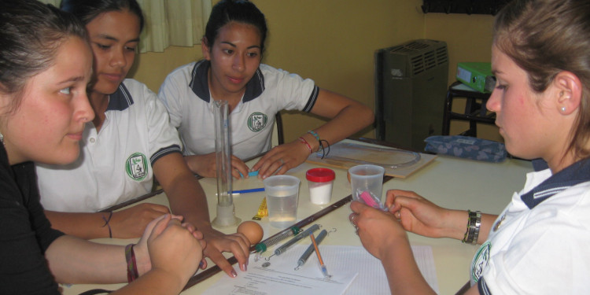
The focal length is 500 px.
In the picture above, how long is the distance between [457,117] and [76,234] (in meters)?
2.06

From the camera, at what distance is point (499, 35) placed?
912 millimetres

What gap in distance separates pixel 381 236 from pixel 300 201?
378 mm

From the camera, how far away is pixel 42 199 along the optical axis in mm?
1500

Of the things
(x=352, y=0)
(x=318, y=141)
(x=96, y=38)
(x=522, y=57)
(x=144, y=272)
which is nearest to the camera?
(x=522, y=57)

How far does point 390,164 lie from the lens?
167 centimetres

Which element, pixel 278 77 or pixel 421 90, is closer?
pixel 278 77

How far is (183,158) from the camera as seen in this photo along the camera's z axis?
1674mm

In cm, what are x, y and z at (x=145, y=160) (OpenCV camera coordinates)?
(-49, 4, 164)

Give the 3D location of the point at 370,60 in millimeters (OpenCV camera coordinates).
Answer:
(557, -642, 3695)

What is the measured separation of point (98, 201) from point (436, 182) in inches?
42.0

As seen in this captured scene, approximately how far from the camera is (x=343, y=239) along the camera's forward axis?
1.22 meters

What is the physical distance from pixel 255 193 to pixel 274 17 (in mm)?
1614

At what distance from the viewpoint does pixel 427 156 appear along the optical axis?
5.81ft

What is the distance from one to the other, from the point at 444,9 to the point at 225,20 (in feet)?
8.31

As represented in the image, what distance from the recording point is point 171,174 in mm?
1547

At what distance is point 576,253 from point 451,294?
31cm

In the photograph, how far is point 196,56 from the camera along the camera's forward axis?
2.53 meters

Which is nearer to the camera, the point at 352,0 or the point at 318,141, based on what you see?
the point at 318,141

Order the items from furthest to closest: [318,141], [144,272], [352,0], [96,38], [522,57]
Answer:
[352,0] > [318,141] > [96,38] > [144,272] > [522,57]

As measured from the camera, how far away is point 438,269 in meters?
1.09

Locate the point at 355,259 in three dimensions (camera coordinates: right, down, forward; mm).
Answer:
(137, 252, 1122)
